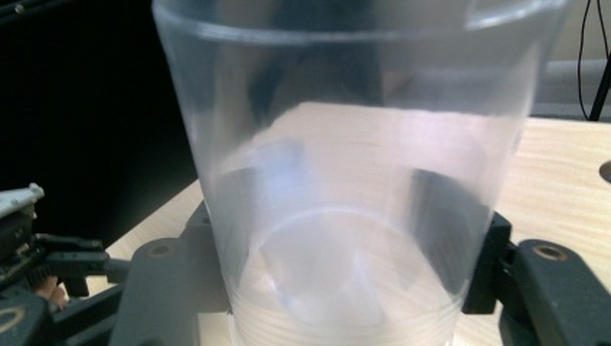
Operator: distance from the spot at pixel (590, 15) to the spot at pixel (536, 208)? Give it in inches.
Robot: 51.0 in
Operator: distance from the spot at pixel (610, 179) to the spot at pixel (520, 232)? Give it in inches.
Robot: 4.3 in
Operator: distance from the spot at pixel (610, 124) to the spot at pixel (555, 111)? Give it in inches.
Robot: 54.1 in
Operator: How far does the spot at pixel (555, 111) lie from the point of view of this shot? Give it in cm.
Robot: 144.0 cm
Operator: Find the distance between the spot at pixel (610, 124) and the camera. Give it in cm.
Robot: 35.5 cm
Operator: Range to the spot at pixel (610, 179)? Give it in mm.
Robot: 302 mm
